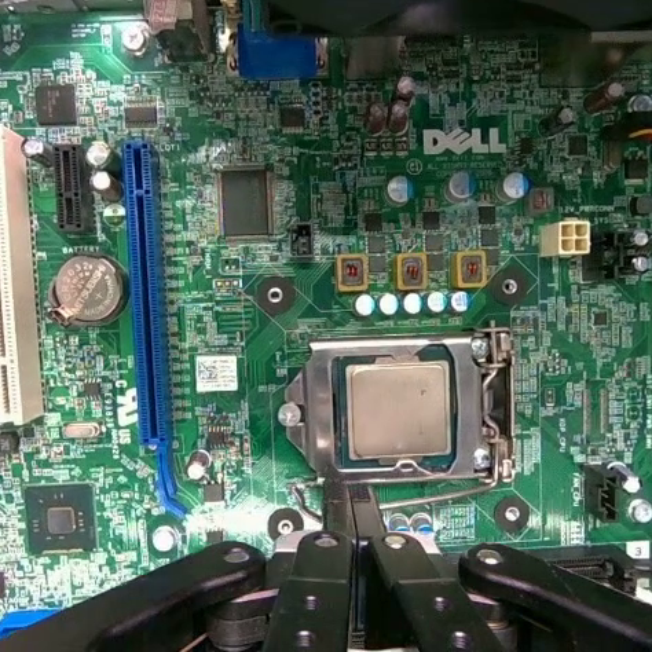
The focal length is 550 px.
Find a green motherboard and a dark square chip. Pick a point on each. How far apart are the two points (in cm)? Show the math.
Green motherboard: pixel (311, 208), depth ≈ 17.2 cm
Dark square chip: pixel (54, 101), depth ≈ 16.6 cm
Gap in the image plane ≈ 8.5 cm
Depth gap = 17.2 - 16.6 = 0.6 cm
Total distance = √(gap in the image plane² + depth gap²) = √(8.5² + 0.6²) = 8.5 cm
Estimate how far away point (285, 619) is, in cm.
8.2
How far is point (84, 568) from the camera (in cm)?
17.6
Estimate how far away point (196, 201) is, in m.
0.170
